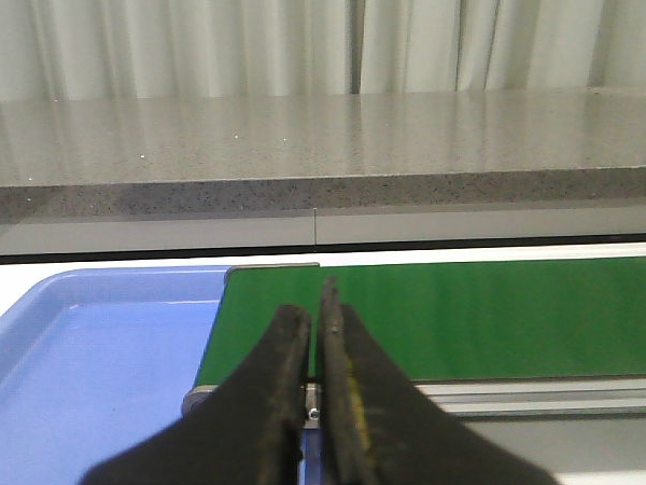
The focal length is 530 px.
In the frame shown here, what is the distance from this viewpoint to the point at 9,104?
116.1 cm

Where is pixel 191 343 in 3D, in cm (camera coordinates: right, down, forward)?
(-11.5, 8.7, 46.5)

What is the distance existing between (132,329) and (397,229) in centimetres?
31.1

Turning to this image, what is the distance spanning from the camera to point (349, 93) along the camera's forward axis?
1158 mm

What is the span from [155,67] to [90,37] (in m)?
0.145

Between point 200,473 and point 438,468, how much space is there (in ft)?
0.089

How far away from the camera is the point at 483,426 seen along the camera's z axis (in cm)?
33.3

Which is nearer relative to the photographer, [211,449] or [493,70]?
[211,449]

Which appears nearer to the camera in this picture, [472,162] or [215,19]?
[472,162]

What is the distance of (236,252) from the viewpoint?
63.6 centimetres

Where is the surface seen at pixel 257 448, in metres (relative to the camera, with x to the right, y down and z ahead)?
(-0.008, 0.025, 0.066)

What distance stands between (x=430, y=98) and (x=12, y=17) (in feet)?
2.908

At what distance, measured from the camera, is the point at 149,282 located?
0.525 m

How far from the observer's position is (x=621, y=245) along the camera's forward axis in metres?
0.632

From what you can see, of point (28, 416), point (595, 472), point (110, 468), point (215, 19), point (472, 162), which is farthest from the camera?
point (215, 19)

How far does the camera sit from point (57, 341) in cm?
47.5

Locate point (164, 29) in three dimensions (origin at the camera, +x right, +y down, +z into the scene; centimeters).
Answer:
(-34.2, -45.8, 112.0)

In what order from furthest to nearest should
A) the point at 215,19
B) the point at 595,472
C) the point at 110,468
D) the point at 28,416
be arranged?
the point at 215,19, the point at 28,416, the point at 595,472, the point at 110,468

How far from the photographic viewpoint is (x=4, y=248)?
0.624 meters

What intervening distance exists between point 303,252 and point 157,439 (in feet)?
1.871

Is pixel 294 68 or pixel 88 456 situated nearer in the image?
pixel 88 456

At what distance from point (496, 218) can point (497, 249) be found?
0.039 meters

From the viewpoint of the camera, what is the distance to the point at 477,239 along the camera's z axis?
0.634 m
